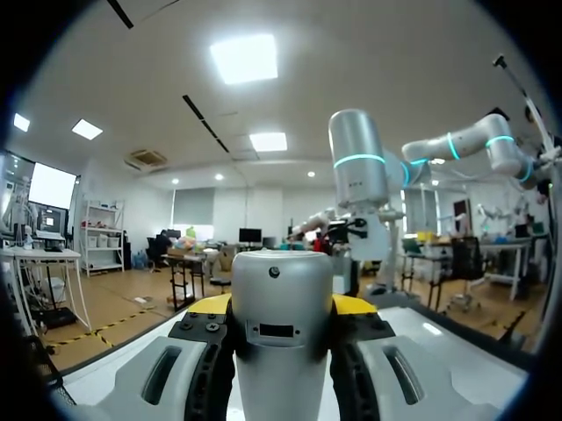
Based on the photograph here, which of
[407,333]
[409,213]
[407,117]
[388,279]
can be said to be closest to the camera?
[407,333]

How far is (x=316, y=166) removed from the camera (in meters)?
4.020

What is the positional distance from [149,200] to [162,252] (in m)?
1.538

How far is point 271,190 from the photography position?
4.954m

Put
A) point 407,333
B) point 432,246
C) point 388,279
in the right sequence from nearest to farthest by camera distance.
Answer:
point 407,333, point 388,279, point 432,246

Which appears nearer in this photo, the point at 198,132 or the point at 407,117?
the point at 407,117

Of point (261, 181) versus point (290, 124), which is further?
point (261, 181)

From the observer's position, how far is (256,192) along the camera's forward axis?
494.4cm

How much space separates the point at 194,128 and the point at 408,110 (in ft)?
10.660

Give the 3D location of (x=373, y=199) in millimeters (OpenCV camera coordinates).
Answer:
(139, -28, 270)

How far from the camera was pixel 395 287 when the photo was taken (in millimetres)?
1844

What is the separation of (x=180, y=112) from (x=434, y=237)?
5.460 metres

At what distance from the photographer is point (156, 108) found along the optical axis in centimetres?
176.5

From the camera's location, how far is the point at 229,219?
483.9cm

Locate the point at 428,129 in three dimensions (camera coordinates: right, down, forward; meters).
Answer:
(2.371, -1.461, 2.154)

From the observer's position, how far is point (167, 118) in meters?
2.065

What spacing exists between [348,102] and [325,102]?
0.306 m

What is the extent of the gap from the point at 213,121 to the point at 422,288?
4.231 m

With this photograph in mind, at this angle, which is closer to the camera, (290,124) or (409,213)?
(290,124)

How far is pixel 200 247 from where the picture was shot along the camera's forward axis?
2.031m

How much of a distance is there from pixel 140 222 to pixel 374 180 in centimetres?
555.6

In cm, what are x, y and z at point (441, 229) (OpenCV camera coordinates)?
(429.8, 34.0, 379.7)

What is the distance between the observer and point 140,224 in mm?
3995
